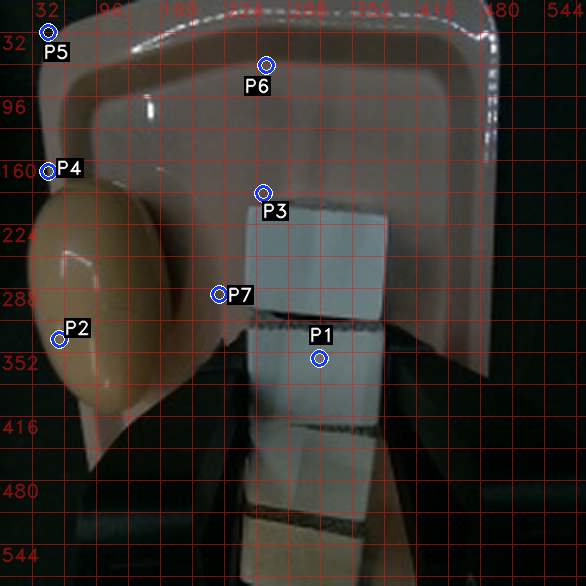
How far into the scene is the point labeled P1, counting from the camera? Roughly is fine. Estimated at 113 millimetres.
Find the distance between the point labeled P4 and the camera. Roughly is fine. Depth: 176 millimetres.
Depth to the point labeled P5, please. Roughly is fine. That's 165 millimetres.
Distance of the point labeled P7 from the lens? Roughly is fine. Roughly 170 millimetres from the viewpoint.
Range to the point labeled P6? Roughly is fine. It's about 148 millimetres away.
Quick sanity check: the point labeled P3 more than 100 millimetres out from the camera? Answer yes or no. Yes
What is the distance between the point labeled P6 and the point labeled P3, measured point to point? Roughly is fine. They're about 33 millimetres apart.
